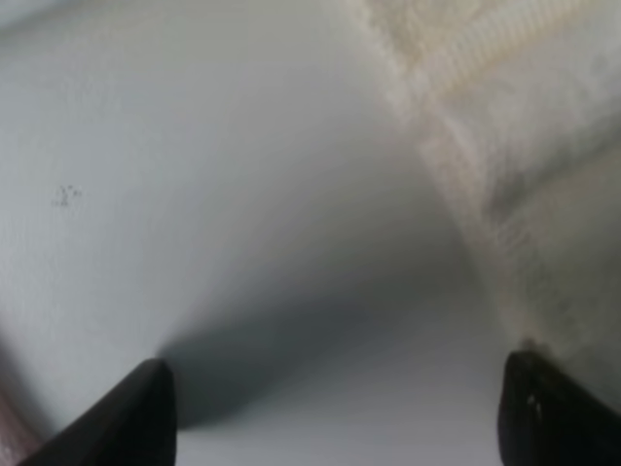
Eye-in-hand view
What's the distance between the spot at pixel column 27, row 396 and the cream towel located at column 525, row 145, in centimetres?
10.6cm
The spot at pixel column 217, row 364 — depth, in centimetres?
11.7cm
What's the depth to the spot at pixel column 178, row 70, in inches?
3.8in
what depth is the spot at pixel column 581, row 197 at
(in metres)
0.107m
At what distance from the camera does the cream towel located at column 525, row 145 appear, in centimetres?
10.3cm
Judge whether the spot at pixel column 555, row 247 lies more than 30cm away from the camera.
no
